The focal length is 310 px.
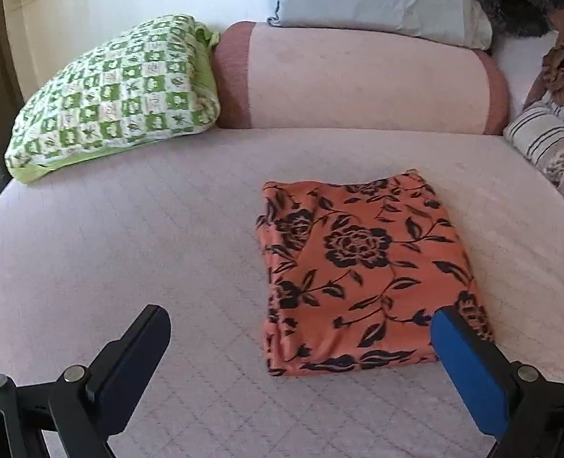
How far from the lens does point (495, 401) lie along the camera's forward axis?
0.060 meters

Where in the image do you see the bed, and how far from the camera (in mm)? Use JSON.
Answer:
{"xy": [99, 256], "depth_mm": 401}

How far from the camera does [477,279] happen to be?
363mm

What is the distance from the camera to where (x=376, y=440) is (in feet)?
0.756

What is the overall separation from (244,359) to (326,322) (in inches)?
3.89

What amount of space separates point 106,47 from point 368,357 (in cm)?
81.1

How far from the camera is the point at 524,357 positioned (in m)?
0.268

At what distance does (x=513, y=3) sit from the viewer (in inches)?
21.93

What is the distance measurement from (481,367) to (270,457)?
9.27 inches

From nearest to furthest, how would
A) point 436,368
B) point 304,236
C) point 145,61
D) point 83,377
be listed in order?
point 83,377, point 436,368, point 304,236, point 145,61

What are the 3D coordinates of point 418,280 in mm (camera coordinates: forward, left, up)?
(307, -146, -57)

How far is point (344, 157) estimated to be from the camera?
1.937ft

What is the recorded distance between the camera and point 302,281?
1.010 ft

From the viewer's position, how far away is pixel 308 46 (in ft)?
2.121

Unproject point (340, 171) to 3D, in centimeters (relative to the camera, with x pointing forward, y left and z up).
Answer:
(55.7, -10.7, 10.6)

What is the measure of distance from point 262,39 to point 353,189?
49.1 cm

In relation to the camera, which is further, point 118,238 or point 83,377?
point 118,238

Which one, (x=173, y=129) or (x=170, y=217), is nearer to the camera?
(x=170, y=217)
